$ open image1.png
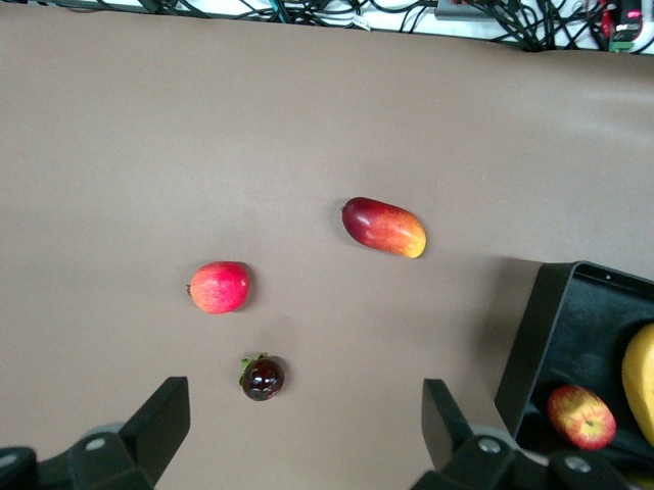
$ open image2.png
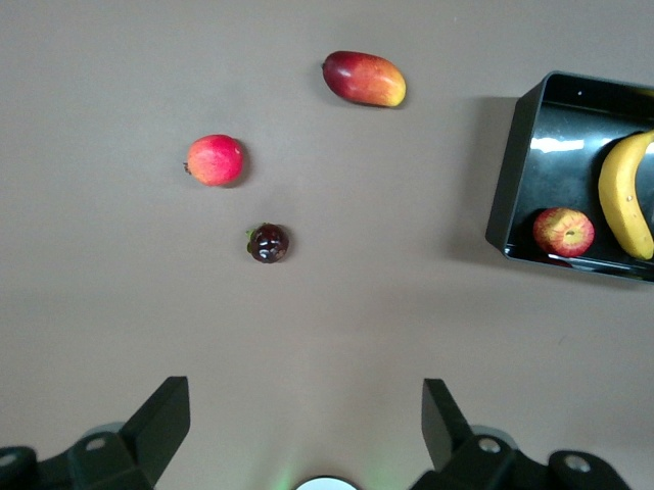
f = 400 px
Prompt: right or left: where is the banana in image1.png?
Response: right

